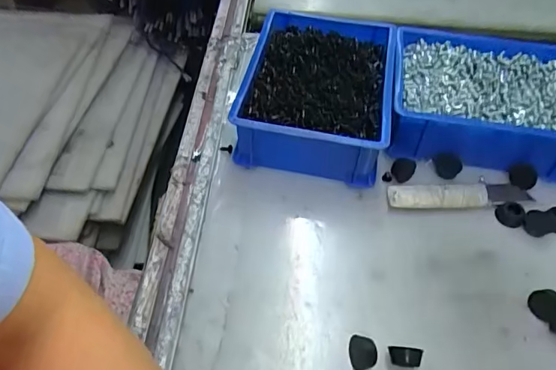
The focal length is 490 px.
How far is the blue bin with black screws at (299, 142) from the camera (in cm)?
51.7
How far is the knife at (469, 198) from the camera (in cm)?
46.0
